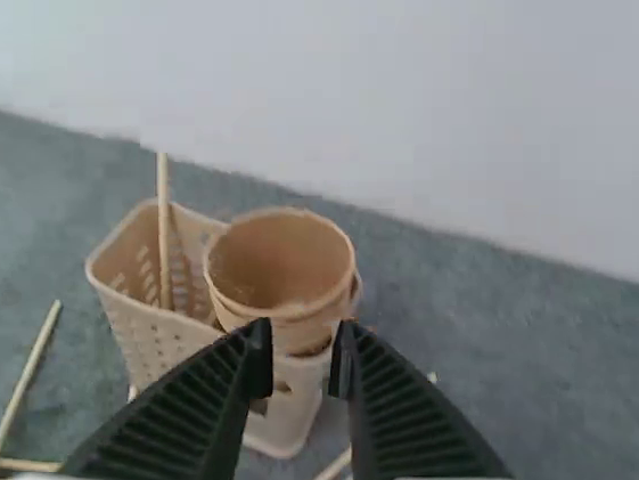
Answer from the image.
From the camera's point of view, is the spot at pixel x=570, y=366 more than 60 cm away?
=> No
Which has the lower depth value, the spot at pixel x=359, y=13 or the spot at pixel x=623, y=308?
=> The spot at pixel x=359, y=13
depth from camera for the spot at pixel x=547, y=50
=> Approx. 40.9 cm
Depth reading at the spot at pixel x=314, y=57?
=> Approx. 46.2 cm
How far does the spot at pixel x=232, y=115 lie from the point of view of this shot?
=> Approx. 52.8 cm
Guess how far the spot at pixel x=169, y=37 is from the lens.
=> Approx. 47.9 cm
